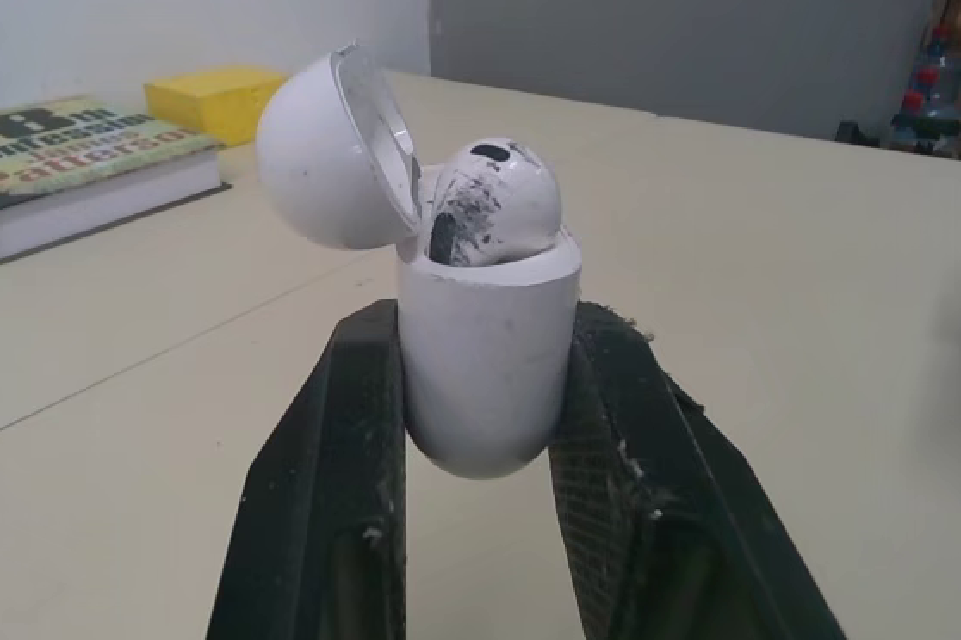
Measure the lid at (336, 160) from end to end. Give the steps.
True span ≈ 1.9 cm
Edges: (299, 74), (374, 246)
Apparent span = sqrt((374 - 299)^2 + (246 - 74)^2) = 188 px
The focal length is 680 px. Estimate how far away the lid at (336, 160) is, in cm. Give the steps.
Distance = focal length * true span / apparent span = 680 * 1.9 / 188 = 6.9 cm
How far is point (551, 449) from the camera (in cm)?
8.3
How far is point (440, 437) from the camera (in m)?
0.075
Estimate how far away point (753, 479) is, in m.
0.063
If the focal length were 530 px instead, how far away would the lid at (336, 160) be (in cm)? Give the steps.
Distance = focal length * true span / apparent span = 530 * 1.9 / 188 = 5.4 cm
